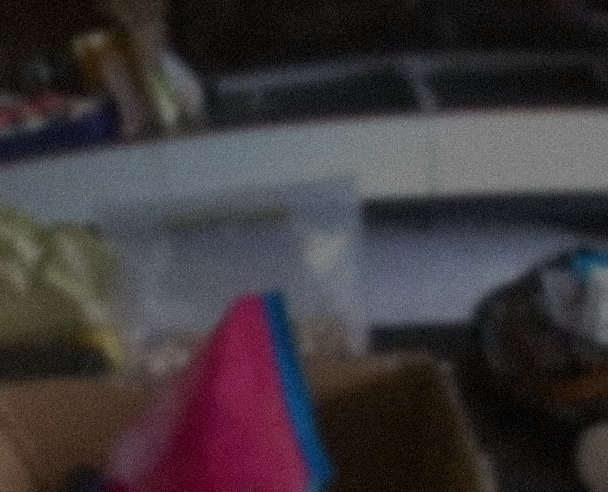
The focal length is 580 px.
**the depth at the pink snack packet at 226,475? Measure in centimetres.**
About 9 cm.

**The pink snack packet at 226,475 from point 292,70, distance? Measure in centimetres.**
About 154 cm.

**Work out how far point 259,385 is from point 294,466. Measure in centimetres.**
About 2 cm.

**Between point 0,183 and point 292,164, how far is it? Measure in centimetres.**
About 76 cm.

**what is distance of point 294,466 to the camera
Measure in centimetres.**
About 9 cm.

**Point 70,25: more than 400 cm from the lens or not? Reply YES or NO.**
NO.

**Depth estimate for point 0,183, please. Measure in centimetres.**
About 137 cm.

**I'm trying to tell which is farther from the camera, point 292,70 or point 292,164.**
Point 292,70.

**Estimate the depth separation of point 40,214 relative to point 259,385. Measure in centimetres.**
About 131 cm.

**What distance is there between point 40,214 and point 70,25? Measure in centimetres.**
About 59 cm.

